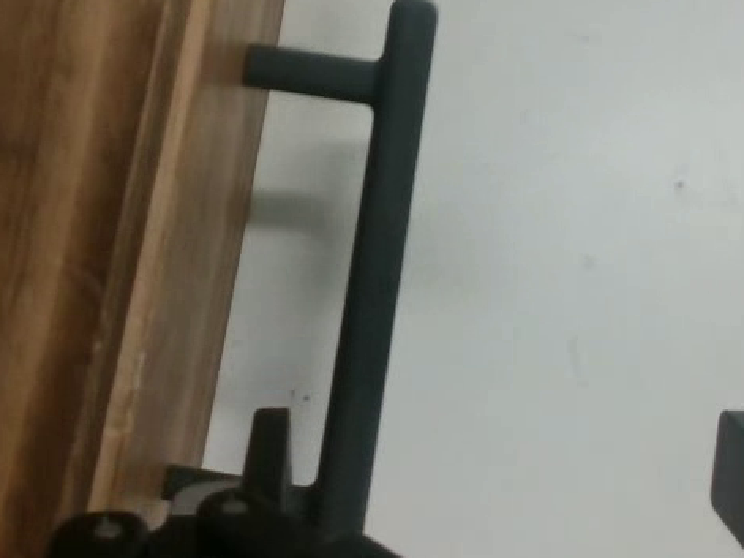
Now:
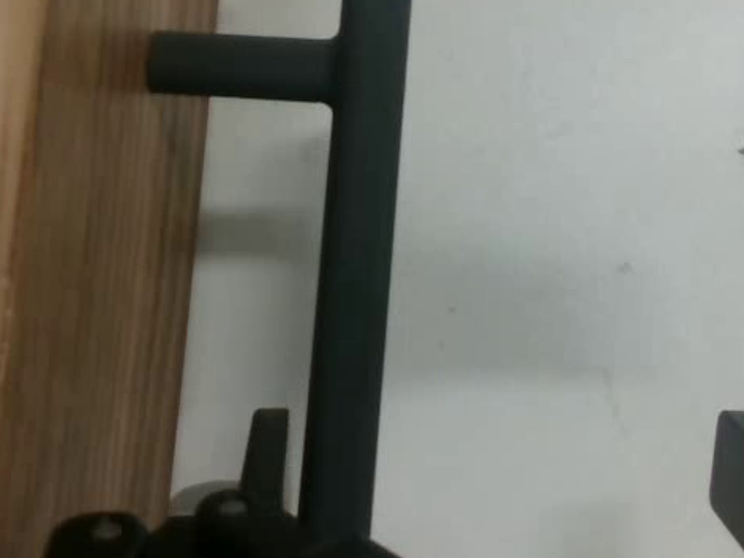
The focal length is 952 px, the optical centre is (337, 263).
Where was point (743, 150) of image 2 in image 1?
[679, 184]
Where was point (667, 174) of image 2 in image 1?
[625, 197]
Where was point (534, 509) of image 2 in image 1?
[511, 438]
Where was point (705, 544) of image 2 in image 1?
[637, 472]
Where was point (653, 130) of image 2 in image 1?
[616, 164]
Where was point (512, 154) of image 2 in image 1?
[511, 172]
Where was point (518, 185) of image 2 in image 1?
[515, 196]
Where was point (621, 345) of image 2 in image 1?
[584, 320]
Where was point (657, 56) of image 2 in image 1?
[623, 110]
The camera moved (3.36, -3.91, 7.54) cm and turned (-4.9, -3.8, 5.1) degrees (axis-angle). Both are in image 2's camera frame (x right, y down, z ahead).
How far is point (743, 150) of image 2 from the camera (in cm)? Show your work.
Same point in image 1: (679, 184)
Lens distortion: small
With the camera's turn undone = (679, 184) rotated by (4.9, 3.8, -5.1) degrees = (744, 64)
Shift in y = 64 - 150 = -86 px
Pixels from centre = 64 - 263 = -199 px
Depth = (focal length · move down - pixels from centre · move ahead) / shift = (952 · (-3.91) - (-199) · 7.54) / (-86) = (-3722.32 - (-1500.46)) / (-86) = -2221.86 / (-86) = 25.8 cm
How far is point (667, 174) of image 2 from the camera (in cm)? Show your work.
Same point in image 1: (625, 197)
Lens distortion: small
With the camera's turn undone = (625, 197) rotated by (4.9, 3.8, -5.1) degrees = (688, 83)
Shift in y = 83 - 174 = -91 px
Pixels from centre = 83 - 263 = -180 px
Depth = (focal length · move down - pixels from centre · move ahead) / shift = (952 · (-3.91) - (-180) · 7.54) / (-91) = (-3722.32 - (-1357.2)) / (-91) = -2365.12 / (-91) = 26.0 cm
